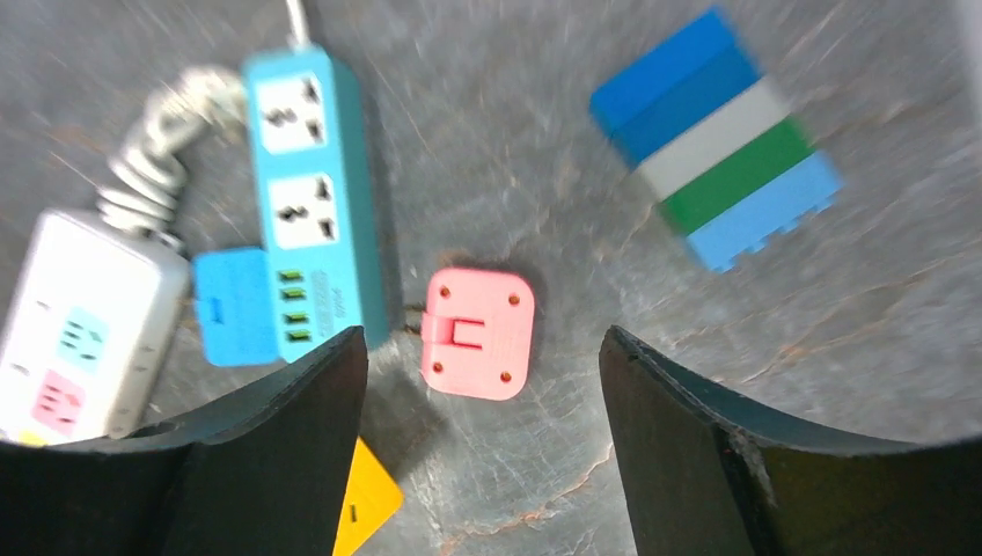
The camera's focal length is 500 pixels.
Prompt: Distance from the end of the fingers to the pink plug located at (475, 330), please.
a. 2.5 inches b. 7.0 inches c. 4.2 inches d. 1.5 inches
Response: c

